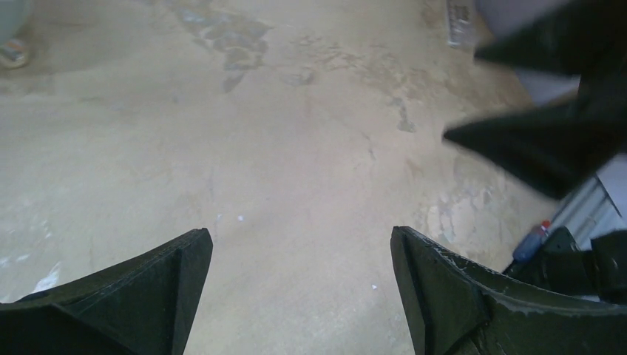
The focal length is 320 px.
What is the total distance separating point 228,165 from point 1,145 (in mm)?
175

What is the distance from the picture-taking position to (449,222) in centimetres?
43.0

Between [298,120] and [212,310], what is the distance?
0.22 metres

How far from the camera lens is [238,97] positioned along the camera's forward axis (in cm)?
35.0

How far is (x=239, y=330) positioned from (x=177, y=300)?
0.19 metres

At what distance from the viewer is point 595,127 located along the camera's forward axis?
0.510 feet

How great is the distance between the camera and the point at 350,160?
0.39 m

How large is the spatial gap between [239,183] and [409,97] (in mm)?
291

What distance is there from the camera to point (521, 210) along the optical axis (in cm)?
50.6

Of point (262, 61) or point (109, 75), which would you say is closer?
point (109, 75)

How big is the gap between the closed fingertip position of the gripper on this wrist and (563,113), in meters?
0.14

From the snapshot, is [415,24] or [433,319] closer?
[433,319]

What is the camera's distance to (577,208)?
22.52 inches

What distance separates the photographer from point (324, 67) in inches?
16.43

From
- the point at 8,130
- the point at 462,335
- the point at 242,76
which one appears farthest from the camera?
the point at 242,76

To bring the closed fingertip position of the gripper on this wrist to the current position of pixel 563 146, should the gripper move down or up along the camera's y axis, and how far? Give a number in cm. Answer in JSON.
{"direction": "up", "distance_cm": 4.4}

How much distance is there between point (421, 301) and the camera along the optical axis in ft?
0.36

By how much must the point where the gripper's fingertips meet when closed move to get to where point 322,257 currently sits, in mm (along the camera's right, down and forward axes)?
(12, 56, 188)

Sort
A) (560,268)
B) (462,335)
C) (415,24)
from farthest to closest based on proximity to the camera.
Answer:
1. (415,24)
2. (560,268)
3. (462,335)

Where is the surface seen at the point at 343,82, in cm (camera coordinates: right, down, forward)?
(3.3, -13.1, 42.3)

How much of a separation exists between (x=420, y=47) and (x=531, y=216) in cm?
32.9

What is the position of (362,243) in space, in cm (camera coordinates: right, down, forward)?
(5.1, 7.2, 36.3)

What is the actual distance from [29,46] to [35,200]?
141mm

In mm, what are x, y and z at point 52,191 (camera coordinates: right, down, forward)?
(-214, 9, 253)

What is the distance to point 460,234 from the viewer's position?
17.03 inches

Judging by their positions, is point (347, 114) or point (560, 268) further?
point (560, 268)

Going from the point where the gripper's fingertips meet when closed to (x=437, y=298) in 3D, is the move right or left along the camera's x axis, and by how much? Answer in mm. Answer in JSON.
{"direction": "right", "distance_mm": 44}
